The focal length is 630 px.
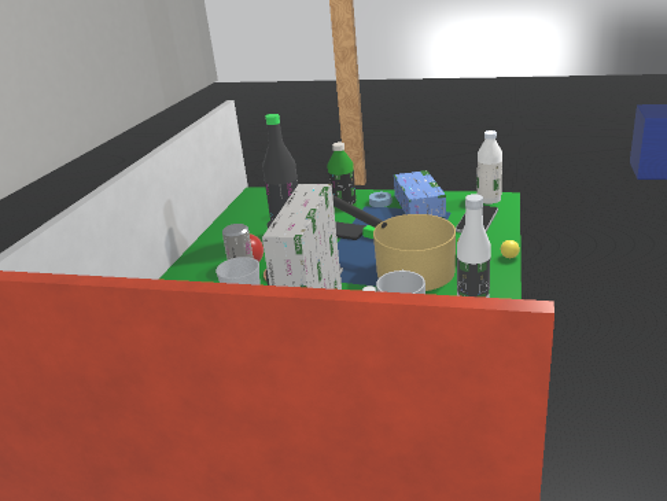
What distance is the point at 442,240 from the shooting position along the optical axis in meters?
1.355

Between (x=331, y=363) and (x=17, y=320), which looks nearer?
(x=331, y=363)

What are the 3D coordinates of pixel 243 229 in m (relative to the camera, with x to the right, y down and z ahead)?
(-0.181, -0.042, 1.282)

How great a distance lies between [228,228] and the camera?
129.4cm

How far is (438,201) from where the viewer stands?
1.531 metres

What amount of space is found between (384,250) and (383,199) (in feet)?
1.337

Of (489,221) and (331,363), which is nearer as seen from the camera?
(331,363)

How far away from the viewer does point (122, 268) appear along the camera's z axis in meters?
1.281

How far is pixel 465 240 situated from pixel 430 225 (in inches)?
10.18

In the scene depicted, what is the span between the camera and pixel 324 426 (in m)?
0.700

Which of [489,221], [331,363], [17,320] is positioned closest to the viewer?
[331,363]

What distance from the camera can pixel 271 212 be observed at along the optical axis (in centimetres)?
148.8

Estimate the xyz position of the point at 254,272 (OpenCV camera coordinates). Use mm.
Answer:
(-146, 40, 1184)

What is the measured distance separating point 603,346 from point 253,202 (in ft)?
4.141

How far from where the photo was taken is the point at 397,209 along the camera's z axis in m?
1.622

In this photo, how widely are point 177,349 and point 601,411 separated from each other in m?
1.525

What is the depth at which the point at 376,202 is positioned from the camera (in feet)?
5.370

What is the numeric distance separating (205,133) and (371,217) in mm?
514

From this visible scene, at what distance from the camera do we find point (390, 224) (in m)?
1.360

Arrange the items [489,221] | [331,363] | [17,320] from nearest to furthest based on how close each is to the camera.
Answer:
[331,363] < [17,320] < [489,221]

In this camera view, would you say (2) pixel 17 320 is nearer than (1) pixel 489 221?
Yes

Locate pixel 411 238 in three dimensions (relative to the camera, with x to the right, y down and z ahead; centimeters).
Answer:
(17.2, -2.8, 138.9)

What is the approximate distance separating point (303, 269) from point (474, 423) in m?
0.353
